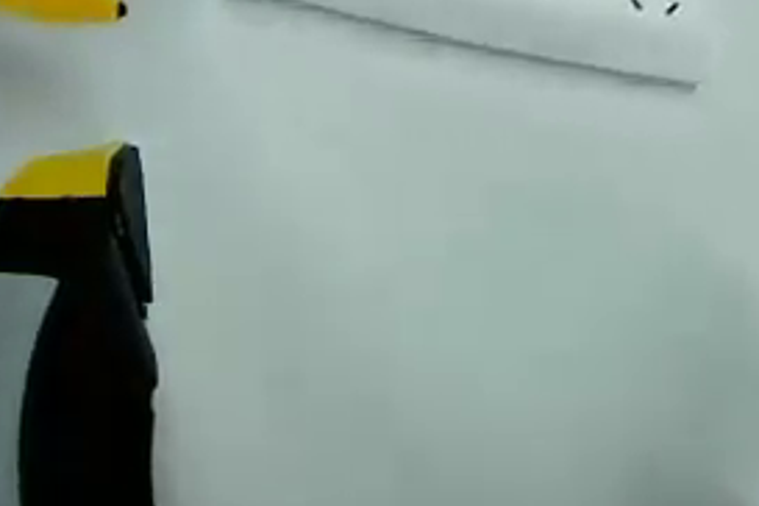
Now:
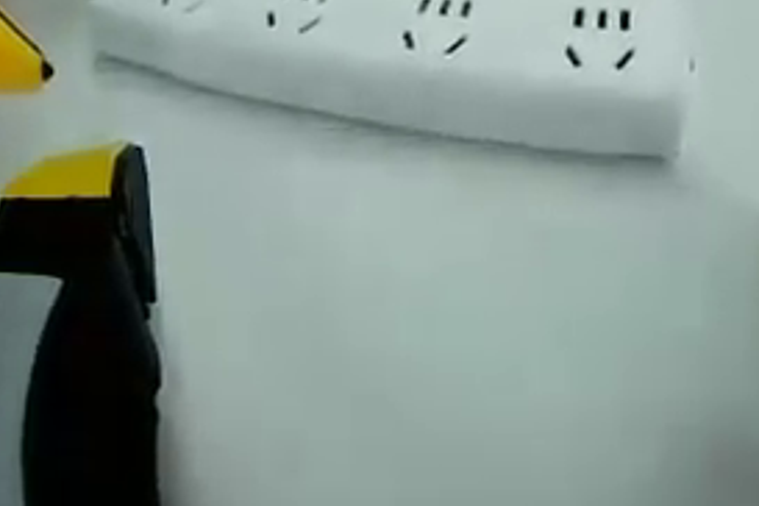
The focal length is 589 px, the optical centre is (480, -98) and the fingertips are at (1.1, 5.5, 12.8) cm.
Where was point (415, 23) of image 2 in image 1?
out of view
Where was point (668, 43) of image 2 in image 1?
[704, 3]
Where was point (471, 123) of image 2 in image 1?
[538, 43]
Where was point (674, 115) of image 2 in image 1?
[704, 50]
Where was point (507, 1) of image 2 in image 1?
out of view
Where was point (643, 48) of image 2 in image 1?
[686, 3]
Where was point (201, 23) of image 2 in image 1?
out of view
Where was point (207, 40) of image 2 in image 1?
out of view
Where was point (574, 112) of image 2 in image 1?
[629, 40]
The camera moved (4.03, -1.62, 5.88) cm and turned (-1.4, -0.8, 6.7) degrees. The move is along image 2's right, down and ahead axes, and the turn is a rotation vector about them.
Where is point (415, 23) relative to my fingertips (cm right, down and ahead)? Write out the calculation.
Same point in image 1: out of view, so can't triangulate
Depth by eye ≈ 16.9 cm
Right of the camera = (x - centre x) * depth / focal length = (415 - 480) * 16.9 / 589 = -1.9 cm
Down from the camera = (y - centre y) * depth / focal length = (23 - (-98)) * 16.9 / 589 = 3.5 cm
From the fingertips = (right, down, depth) - fingertips = (-1.9, 3.5, 16.9) - (1.1, 5.5, 12.8) = (-3.0, -2.0, 4.1) cm
Between the fingers? no
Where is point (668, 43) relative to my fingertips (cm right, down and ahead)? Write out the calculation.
Same point in image 1: (704, 3)
Lens distortion: large, but it mostly cancels out here
Corrected for the turn = (704, 3) rotated by (1.4, 0.8, -6.7) degrees = (722, -39)
Disparity in y = -39 - 43 = -82 px
Pixels from centre = -39 - (-98) = 59 px
Depth = (focal length * move down - pixels from centre * move ahead) / disparity = (589 * (-1.62) - 59 * 5.88) / (-82) = (-954.18 - 346.92) / (-82) = -1301.1 / (-82) = 15.9 cm
Right of the camera ≈ 5.4 cm
Down from the camera ≈ 4.0 cm
From the fingertips = (right, down, depth) - fingertips = (5.4, 4.0, 15.9) - (1.1, 5.5, 12.8) = (4.3, -1.5, 3.1) cm
Between the fingers? no
